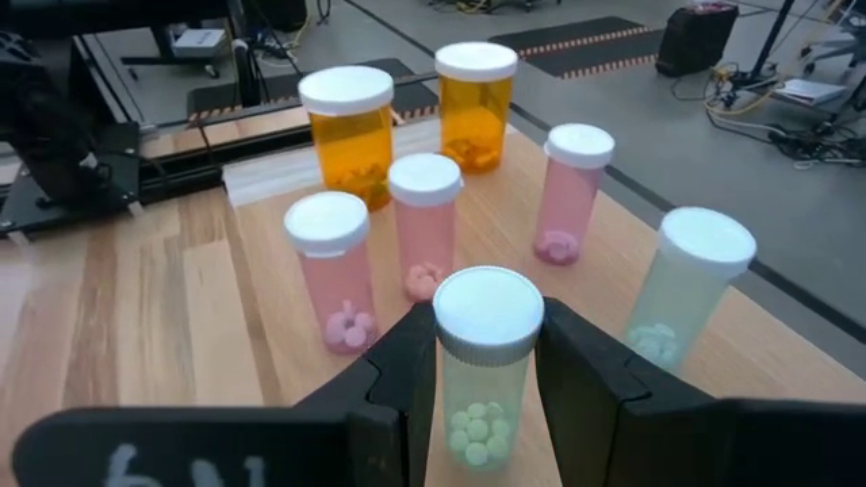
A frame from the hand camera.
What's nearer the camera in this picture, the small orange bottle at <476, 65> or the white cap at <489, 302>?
white cap

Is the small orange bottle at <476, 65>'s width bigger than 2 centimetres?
Yes.

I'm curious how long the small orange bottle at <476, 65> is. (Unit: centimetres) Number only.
7.4

